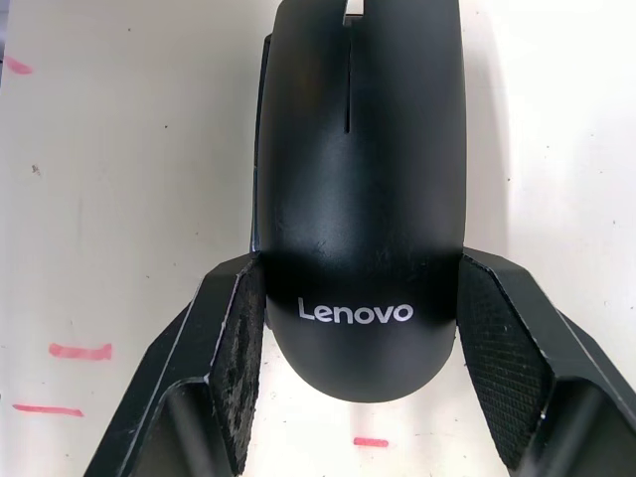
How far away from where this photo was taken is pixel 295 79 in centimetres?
9.1

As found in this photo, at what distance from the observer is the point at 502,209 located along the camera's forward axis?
0.418 feet

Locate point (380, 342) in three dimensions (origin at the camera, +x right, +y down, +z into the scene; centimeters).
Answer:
(1.4, 2.3, 8.4)

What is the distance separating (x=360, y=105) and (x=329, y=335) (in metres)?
0.051

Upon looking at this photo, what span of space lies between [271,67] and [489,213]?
0.082 meters

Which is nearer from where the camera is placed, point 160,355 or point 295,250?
point 160,355

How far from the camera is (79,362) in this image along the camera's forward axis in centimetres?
12.8

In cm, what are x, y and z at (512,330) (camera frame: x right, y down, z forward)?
(3.3, 1.6, 6.5)

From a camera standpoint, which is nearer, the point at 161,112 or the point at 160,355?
the point at 160,355

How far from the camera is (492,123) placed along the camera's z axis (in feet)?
0.418

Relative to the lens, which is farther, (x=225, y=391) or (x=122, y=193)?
(x=122, y=193)

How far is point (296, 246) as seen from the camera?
0.088 metres

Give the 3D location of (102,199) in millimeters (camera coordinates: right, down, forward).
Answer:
(-71, -12, 128)

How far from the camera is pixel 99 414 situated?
12.9 centimetres

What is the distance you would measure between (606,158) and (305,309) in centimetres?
11.5

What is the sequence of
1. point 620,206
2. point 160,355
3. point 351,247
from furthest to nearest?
point 620,206
point 351,247
point 160,355

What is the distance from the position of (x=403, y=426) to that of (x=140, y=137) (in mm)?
129

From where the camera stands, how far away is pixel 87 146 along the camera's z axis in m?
0.128

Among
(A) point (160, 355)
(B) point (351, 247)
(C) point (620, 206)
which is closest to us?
(A) point (160, 355)

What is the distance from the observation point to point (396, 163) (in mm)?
84

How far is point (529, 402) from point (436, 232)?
0.038m

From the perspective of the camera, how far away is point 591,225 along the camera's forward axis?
0.127 metres
